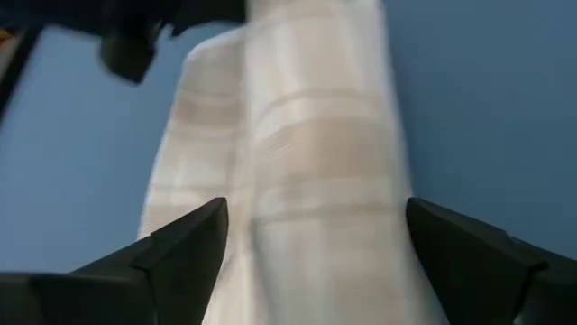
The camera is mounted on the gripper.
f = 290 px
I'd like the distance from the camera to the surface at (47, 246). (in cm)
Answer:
23.9 cm.
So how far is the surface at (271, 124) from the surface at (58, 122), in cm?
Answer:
32.7 cm.
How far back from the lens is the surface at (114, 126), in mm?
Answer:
275 mm.
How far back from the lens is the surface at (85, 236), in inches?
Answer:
8.9 in.
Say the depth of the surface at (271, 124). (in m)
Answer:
0.118 m.
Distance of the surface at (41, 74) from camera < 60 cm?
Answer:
Yes.
